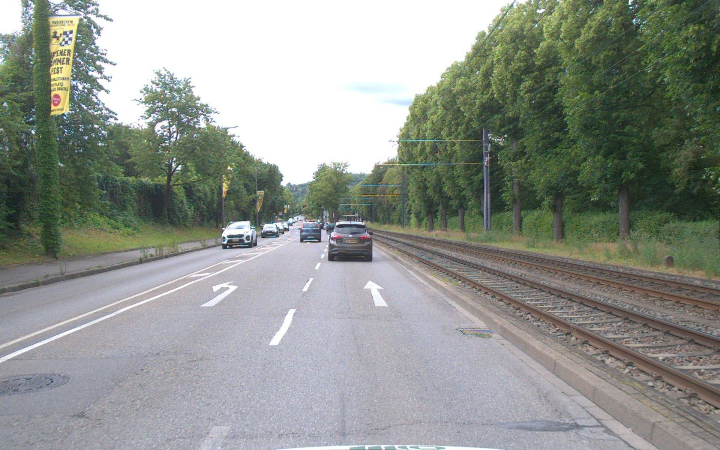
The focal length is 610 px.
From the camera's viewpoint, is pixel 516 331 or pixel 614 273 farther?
pixel 614 273

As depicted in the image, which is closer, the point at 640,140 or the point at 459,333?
the point at 459,333

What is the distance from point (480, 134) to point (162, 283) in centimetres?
3903

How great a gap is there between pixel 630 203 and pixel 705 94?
13939 mm

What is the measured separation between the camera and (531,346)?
7.31m

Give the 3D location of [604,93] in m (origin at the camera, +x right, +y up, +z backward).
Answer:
(10.46, 5.33, -26.58)

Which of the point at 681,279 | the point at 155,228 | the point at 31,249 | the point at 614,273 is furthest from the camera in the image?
the point at 155,228

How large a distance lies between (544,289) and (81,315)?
33.7 feet

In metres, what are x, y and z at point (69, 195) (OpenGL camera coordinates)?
(-12.45, 1.03, -25.44)

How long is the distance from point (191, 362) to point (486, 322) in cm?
466

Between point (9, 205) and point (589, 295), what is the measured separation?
72.5 feet

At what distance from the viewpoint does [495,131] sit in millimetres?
43556

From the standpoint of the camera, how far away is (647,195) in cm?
2747

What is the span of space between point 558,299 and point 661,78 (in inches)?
456

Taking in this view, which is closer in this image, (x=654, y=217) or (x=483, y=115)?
(x=654, y=217)

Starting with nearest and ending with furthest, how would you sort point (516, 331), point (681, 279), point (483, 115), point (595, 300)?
1. point (516, 331)
2. point (595, 300)
3. point (681, 279)
4. point (483, 115)

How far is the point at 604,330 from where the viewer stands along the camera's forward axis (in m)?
9.65

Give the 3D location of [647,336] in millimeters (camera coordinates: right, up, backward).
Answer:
(4181, -1638, -9000)

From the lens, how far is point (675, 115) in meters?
24.2

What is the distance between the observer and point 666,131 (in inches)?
947

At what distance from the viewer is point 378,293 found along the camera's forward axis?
1319 centimetres

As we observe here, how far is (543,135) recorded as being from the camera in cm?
3403

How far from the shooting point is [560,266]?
75.2 feet
